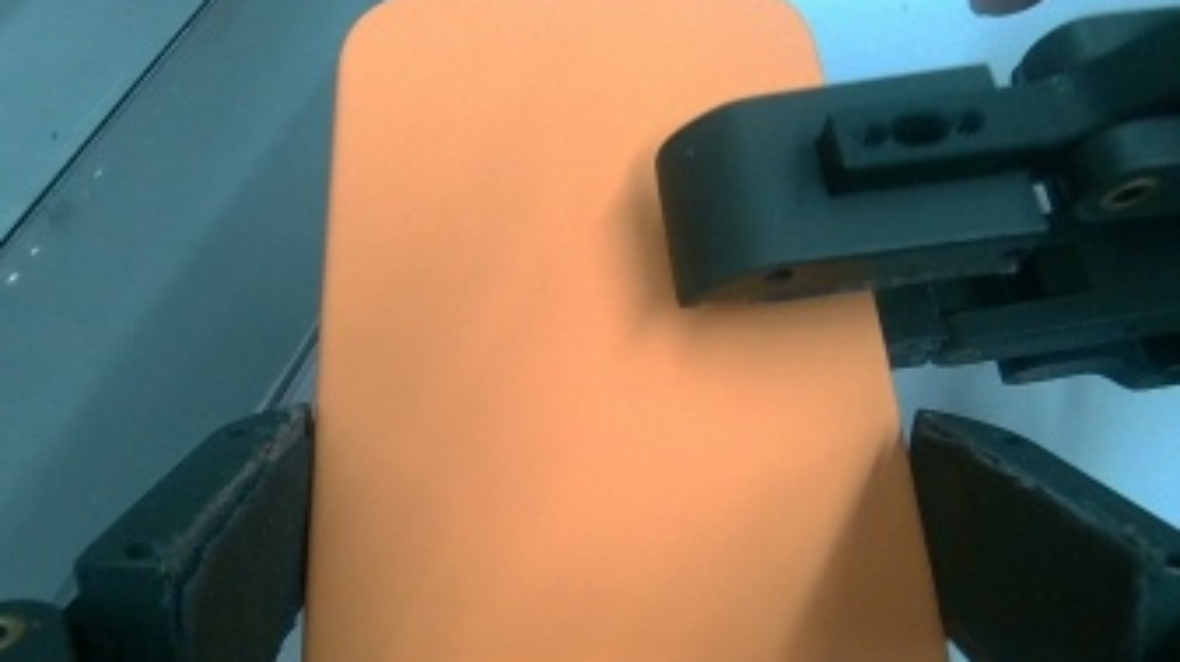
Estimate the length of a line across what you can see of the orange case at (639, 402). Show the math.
Physical size: about 6.8 cm
Endpoints: (320, 402), (894, 402)
Apparent size = 894 - 320 = 574 px
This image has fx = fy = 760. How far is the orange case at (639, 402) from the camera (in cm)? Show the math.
Depth = focal length * physical size / apparent size = 760 * 6.8 / 574 = 9.0 cm
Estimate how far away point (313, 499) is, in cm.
8.7
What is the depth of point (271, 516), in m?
0.078
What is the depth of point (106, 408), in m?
0.184
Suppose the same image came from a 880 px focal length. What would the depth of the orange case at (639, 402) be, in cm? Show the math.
Depth = focal length * physical size / apparent size = 880 * 6.8 / 574 = 10.4 cm
